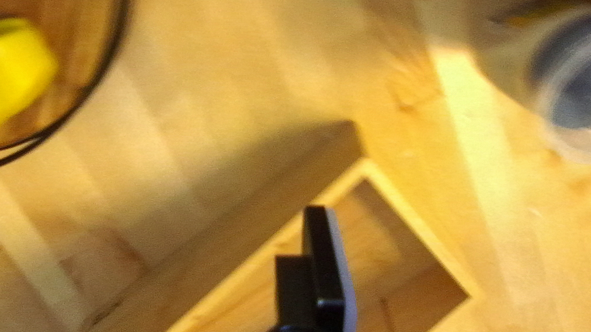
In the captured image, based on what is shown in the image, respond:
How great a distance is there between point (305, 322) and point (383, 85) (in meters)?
0.28

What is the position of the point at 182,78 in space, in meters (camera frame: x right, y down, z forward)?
(-0.069, -0.053, 0.369)

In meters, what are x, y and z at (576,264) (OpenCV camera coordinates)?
(0.196, 0.069, 0.443)

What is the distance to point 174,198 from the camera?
0.41 metres

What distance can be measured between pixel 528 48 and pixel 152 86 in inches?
8.31

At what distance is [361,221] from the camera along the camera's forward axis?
0.41 m

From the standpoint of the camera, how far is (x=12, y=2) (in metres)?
0.32

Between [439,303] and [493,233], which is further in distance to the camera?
[493,233]

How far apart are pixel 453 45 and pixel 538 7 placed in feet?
0.24

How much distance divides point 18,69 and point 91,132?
10.0 centimetres

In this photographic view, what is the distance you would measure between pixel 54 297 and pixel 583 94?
368mm

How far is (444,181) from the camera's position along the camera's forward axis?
1.342 ft

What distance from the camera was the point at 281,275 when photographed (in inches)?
5.16

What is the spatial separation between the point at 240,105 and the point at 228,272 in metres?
0.10

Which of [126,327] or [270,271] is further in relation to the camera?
[270,271]

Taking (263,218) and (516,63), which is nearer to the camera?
(516,63)

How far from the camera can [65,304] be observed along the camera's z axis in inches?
17.33

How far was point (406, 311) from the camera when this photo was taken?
16.21 inches

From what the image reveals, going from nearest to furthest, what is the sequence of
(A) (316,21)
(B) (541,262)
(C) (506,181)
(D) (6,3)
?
(D) (6,3)
(A) (316,21)
(C) (506,181)
(B) (541,262)

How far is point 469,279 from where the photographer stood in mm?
379

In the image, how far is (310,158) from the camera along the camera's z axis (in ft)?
1.27

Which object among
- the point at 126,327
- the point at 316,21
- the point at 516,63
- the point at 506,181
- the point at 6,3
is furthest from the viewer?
the point at 506,181

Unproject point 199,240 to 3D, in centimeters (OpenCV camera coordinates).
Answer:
(-6.5, 5.0, 40.7)
